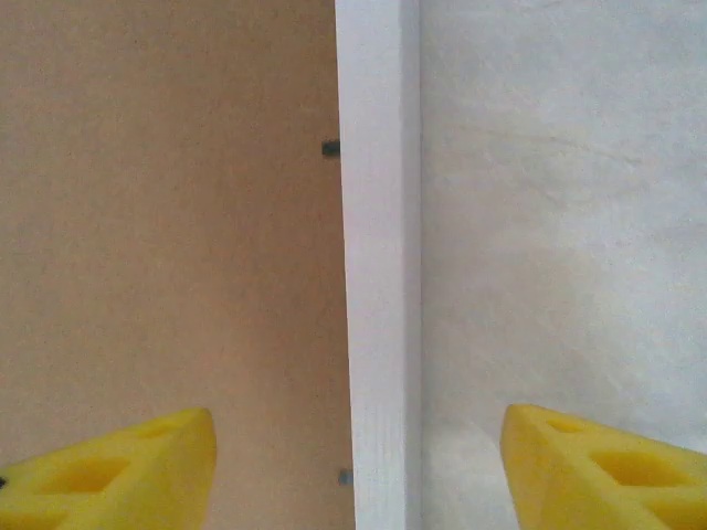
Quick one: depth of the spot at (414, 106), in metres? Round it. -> Its depth is about 0.13 metres.
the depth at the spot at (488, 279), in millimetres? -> Around 142 millimetres.
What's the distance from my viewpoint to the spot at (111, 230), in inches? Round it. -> About 8 inches from the camera.
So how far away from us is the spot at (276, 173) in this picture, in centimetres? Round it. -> Roughly 16 centimetres.
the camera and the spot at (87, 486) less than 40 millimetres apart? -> No
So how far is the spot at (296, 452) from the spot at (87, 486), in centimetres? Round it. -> Around 12 centimetres, point to point.
